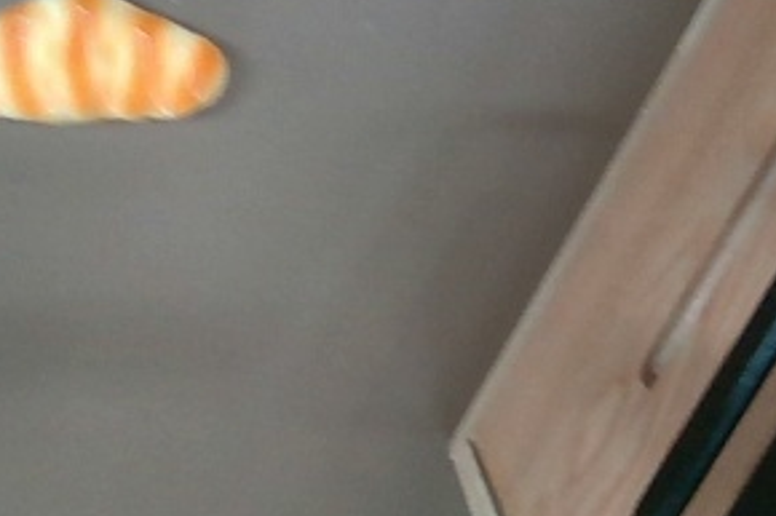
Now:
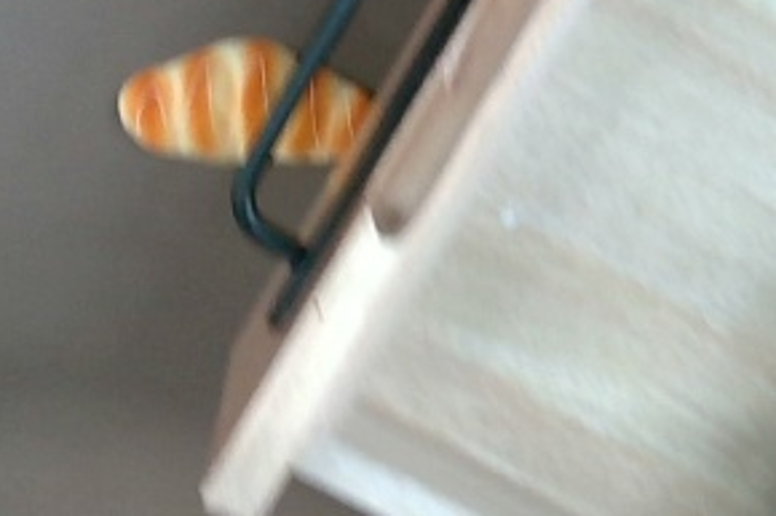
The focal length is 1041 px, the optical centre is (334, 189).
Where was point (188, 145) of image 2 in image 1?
[9, 106]
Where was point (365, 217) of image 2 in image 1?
moved
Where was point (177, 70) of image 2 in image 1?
out of view
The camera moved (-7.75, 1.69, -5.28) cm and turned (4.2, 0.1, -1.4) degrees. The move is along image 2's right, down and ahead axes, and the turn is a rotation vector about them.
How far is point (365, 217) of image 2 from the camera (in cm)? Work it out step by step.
In image 1: it moved, so can't triangulate
Estimated depth ≈ 28.2 cm
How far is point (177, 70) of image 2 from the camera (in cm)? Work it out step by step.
In image 1: out of view, so can't triangulate
Estimated depth ≈ 53.2 cm
